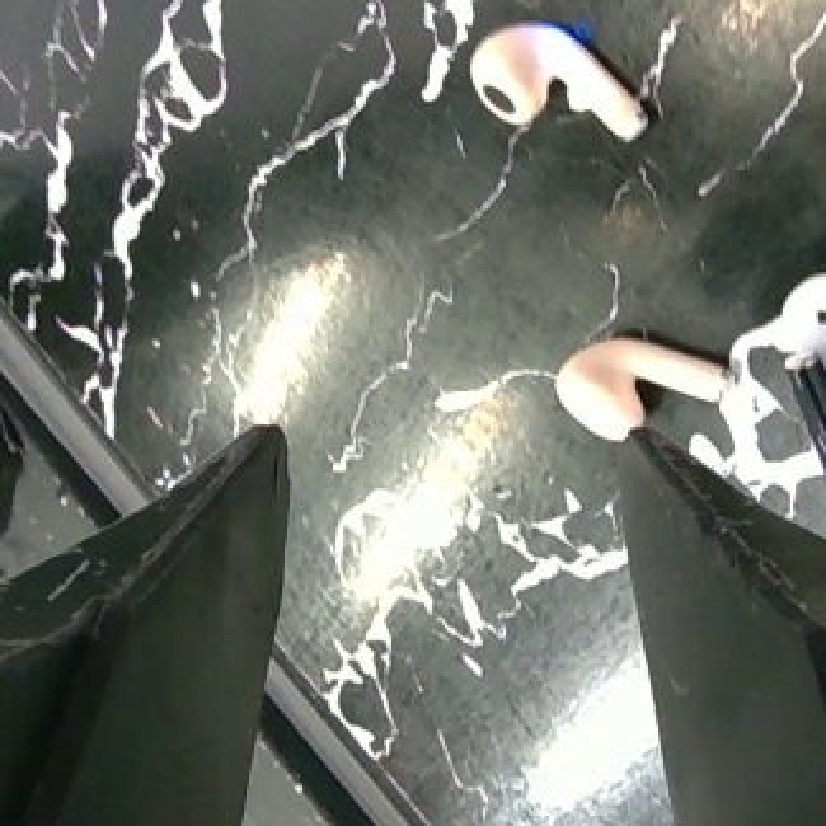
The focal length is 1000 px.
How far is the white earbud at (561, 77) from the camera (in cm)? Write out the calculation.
Physical size ~ 2.7 cm
Endpoints: (470, 65), (624, 86)
Size in the image = sqrt((624 - 470)**2 + (86 - 65)**2) = 155 px
Depth = focal length * physical size / size in the image = 1000 * 2.7 / 155 = 17.4 cm
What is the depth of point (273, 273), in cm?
24.5
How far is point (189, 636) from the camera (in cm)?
9.6
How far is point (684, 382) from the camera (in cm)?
17.8
